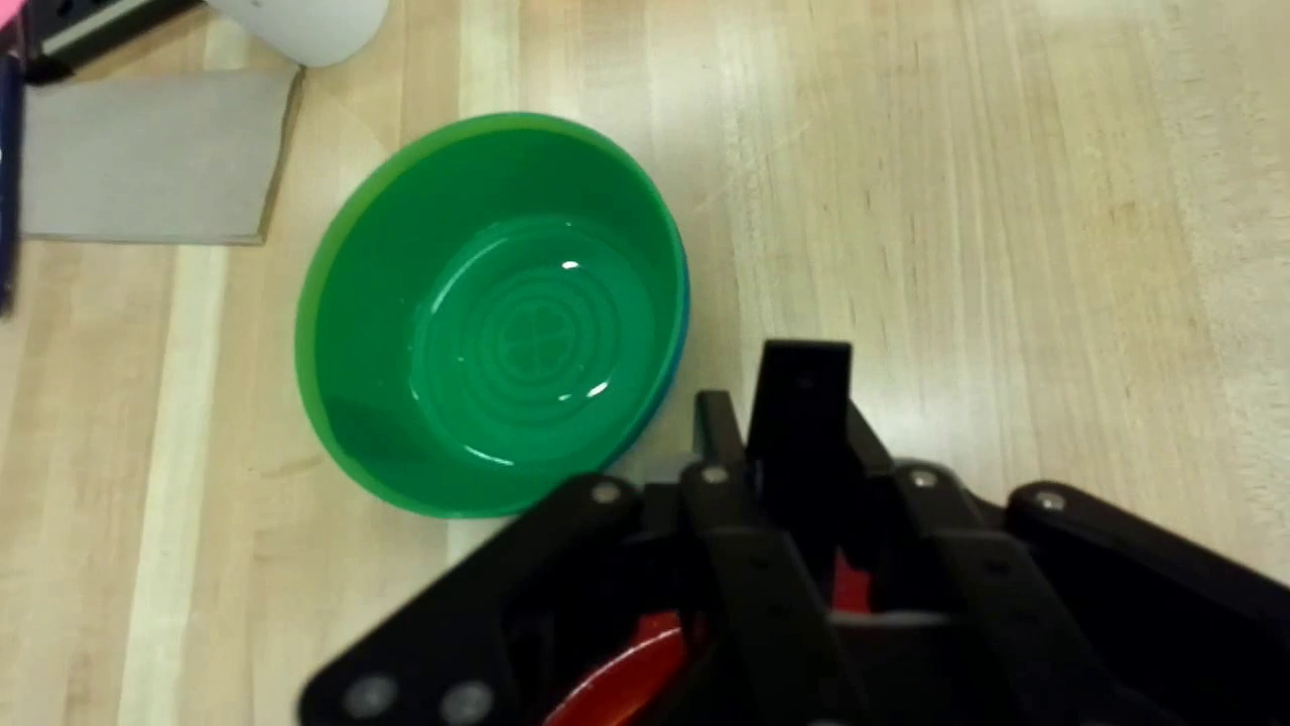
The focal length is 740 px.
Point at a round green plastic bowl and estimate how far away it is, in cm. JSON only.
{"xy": [495, 298], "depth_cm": 26.1}
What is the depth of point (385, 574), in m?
0.27
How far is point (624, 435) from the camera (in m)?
0.20
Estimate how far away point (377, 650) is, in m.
0.09
